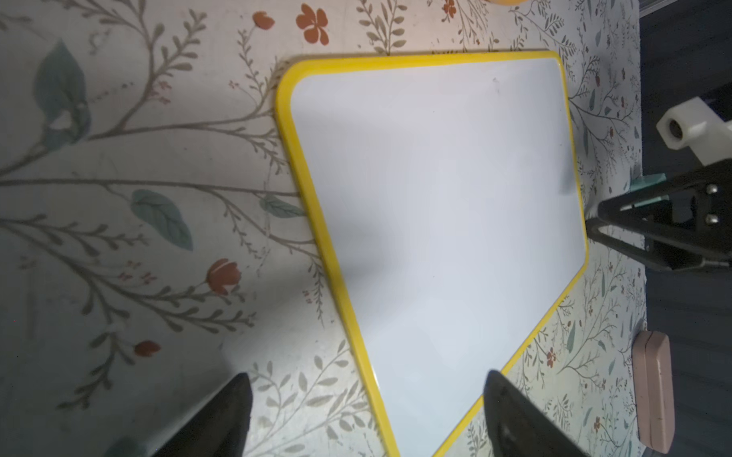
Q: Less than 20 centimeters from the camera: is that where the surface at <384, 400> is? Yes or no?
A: yes
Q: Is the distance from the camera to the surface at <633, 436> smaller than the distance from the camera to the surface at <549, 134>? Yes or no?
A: no
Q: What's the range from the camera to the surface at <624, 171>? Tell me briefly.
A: 39.9 centimeters, roughly.
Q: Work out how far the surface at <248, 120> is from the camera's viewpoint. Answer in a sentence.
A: It's about 10.7 centimeters away.
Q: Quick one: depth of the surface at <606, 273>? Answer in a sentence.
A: The depth is 34.9 centimeters.
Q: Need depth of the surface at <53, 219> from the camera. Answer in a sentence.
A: Its depth is about 7.6 centimeters.
